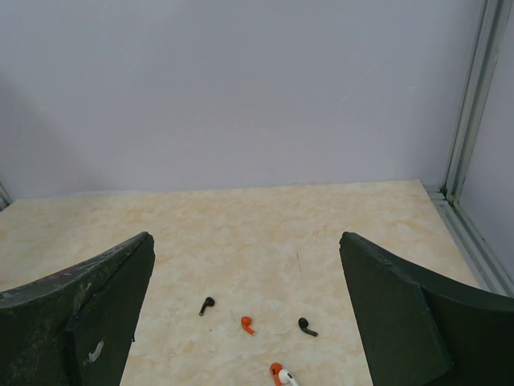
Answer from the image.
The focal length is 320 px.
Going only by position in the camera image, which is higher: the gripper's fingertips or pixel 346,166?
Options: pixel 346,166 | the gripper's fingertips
pixel 346,166
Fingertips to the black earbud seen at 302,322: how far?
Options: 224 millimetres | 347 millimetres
347 millimetres
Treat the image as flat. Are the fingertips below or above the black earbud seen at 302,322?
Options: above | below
above
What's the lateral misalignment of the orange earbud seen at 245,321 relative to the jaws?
13 millimetres left
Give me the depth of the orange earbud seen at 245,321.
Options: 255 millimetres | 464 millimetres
464 millimetres
